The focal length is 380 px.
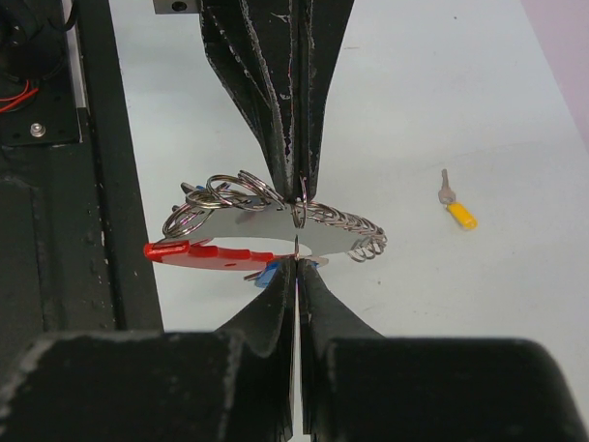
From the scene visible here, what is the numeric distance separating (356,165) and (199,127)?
19.9 centimetres

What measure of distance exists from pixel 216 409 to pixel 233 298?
381 millimetres

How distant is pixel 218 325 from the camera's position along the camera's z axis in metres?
0.391

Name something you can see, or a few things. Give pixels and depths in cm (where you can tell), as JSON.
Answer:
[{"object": "table", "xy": [422, 84], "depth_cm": 55.5}, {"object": "keyring", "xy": [299, 212]}, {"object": "red strap", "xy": [194, 250], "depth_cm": 17.7}, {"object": "yellow-capped key", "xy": [457, 212], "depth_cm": 49.9}]

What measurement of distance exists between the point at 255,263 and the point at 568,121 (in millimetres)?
651

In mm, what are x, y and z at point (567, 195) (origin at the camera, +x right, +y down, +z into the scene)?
(421, -39, 571)

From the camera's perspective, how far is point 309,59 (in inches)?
5.16

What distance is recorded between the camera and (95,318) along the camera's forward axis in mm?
361

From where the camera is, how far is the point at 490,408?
1.18 inches

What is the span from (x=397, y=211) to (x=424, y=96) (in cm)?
19.2

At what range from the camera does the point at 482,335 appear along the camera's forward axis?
466 millimetres

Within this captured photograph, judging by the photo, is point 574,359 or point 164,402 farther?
point 574,359

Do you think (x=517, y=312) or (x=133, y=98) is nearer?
(x=133, y=98)

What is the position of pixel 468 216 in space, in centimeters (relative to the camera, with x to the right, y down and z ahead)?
(23.0, -0.6, 49.5)

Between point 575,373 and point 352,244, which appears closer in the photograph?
point 352,244

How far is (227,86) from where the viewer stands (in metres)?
0.166

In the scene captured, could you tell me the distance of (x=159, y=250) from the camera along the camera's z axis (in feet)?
0.569

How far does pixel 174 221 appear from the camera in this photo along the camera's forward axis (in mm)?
154
